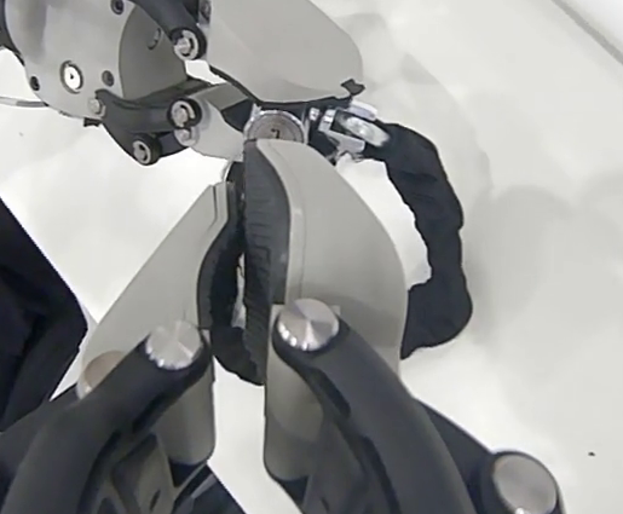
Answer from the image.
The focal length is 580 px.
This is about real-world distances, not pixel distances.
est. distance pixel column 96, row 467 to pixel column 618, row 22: 20.7cm.
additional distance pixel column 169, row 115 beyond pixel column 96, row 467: 11.3cm.
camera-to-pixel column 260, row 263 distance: 11.6cm.
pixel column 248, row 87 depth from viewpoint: 15.9cm.
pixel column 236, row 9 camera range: 15.9cm.
